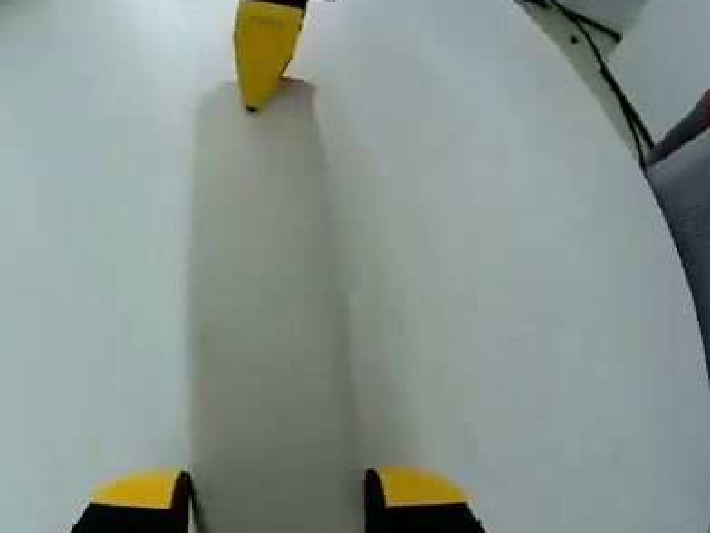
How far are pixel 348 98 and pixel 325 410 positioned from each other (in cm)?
17.6

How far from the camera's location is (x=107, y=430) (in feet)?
0.409

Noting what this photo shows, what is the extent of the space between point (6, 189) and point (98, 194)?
0.078m

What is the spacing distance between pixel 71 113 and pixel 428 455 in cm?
28.4

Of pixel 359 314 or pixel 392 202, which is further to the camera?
pixel 392 202

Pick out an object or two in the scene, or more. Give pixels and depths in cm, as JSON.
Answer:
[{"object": "white counter", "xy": [522, 310], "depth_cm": 17.7}]

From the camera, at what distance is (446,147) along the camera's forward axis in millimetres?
210

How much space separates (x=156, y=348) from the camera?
0.142 m

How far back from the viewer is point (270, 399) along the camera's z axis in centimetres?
11.0

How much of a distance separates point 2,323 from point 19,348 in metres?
0.020

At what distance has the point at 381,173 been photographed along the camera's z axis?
194 mm

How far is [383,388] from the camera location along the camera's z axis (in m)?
0.152

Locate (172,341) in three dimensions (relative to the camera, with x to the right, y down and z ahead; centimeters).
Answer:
(-7.6, 3.1, 14.5)

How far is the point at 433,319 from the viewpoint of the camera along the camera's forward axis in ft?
0.548

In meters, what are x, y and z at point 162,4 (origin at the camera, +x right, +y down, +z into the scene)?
(-0.153, -0.235, 0.244)

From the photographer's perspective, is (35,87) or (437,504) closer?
(437,504)

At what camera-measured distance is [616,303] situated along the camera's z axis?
19.1cm

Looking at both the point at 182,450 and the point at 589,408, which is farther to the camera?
the point at 589,408
